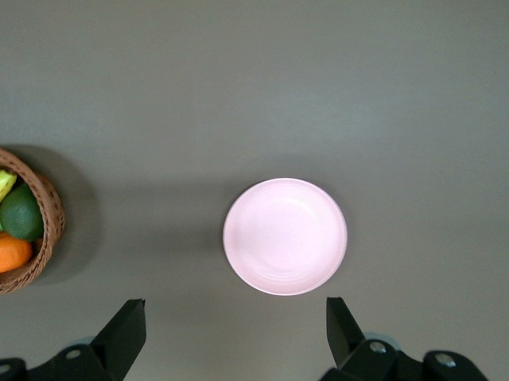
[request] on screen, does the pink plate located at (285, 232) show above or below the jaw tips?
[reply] above
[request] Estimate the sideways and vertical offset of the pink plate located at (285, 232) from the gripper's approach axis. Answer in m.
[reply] right 0.061 m, down 0.048 m
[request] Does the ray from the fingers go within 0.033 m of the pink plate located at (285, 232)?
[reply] no
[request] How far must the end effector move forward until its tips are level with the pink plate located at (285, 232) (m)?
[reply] ~0.344 m
